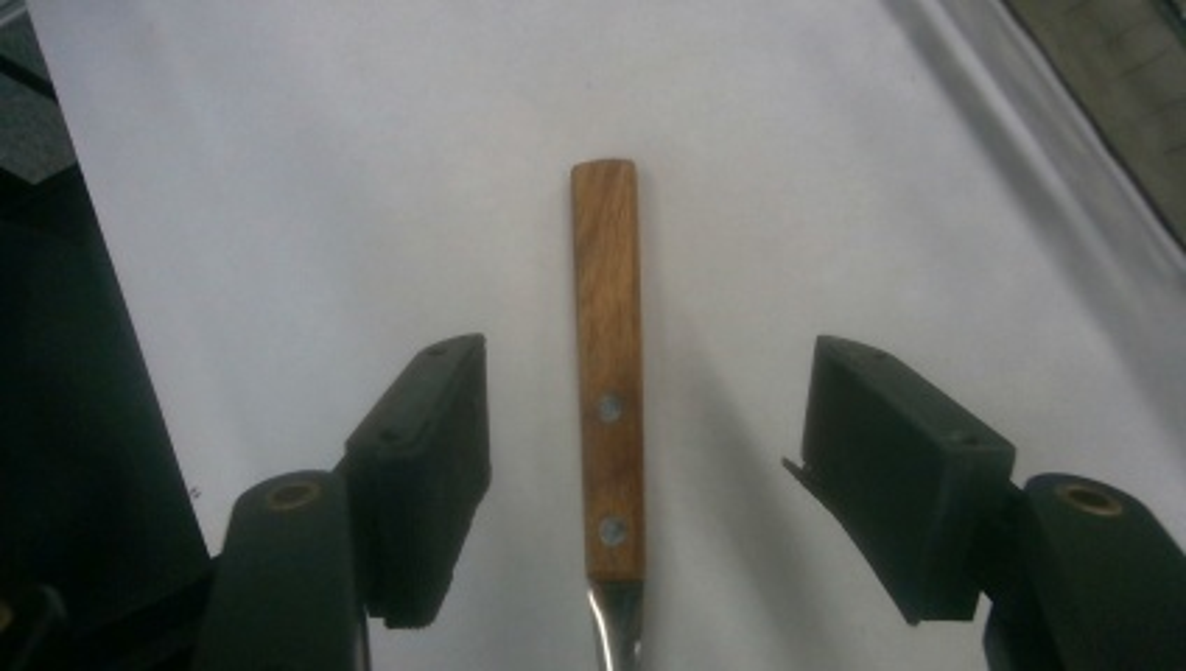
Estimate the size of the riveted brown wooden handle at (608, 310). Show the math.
Real span: about 9.8 cm
Opposite edges: (603, 160), (618, 579)
Span in the image = sqrt((618 - 603)^2 + (579 - 160)^2) = 419 px
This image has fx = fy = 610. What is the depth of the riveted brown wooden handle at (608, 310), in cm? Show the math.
Distance = focal length * real span / span in the image = 610 * 9.8 / 419 = 14.3 cm
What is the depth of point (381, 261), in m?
0.163
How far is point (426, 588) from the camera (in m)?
0.074
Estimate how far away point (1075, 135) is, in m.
0.144
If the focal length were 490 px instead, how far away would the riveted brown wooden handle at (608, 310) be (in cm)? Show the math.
Distance = focal length * real span / span in the image = 490 * 9.8 / 419 = 11.5 cm
